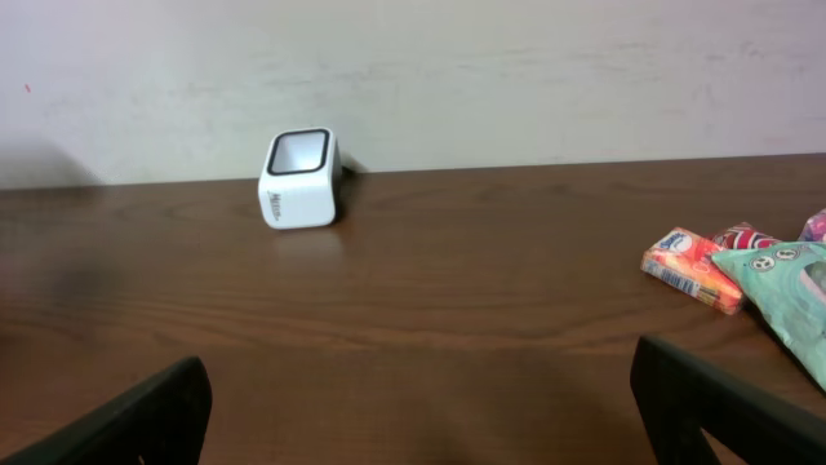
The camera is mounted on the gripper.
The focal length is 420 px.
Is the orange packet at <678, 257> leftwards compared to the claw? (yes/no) no
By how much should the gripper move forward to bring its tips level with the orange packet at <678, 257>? roughly 23.2 cm
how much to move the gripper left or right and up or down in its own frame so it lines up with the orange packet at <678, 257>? right: 22.0 cm and down: 9.1 cm
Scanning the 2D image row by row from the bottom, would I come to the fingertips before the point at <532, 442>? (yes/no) no
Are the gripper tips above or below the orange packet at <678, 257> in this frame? below
